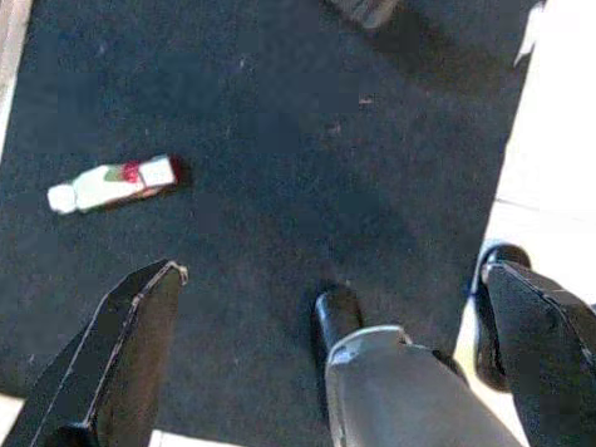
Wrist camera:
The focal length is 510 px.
The photo places the small bottle at 109,182 at a depth of 61.8 cm.
Seen from the camera, the surface at 295,153 lies at a depth of 65.0 cm.
The depth at the surface at 548,152 is 67.7 cm.
The surface at 498,42 sits 65.9 cm from the camera.
The surface at 341,244 has a depth from the camera of 66.1 cm.
The camera is separated from the surface at 328,133 by 65.0 cm.
As far as I can tell, the surface at 310,57 is 64.2 cm from the camera.
